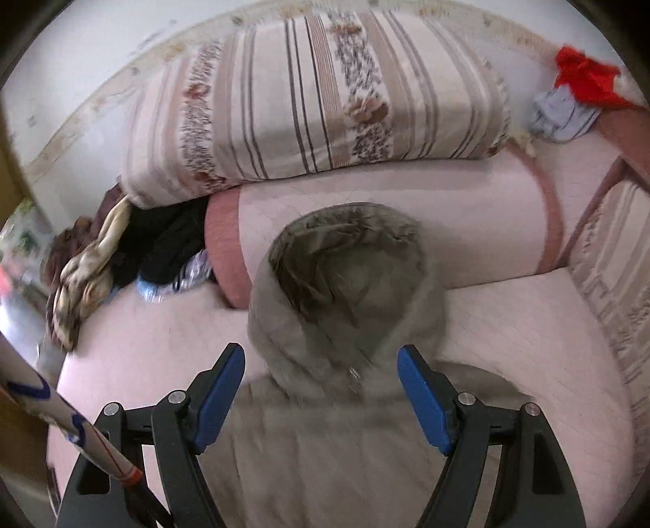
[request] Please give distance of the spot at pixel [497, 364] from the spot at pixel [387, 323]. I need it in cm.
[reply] It's about 21.4cm.
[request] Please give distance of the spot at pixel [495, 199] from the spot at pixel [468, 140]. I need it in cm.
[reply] It's about 12.5cm.
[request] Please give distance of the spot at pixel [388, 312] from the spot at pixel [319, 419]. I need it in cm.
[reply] It's about 18.6cm.
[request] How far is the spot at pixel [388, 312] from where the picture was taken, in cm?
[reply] It's 36.7cm away.
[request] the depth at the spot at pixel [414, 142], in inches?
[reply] About 13.4in from the camera.
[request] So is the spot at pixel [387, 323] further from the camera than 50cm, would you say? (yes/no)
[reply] no
